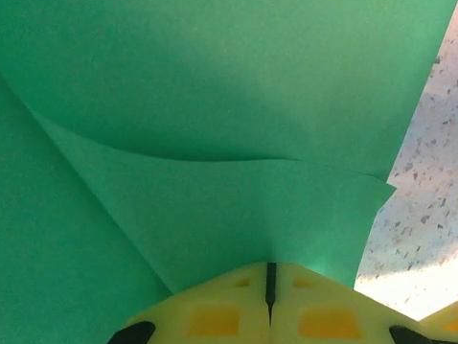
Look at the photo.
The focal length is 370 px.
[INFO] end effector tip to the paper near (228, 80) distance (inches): 2.1
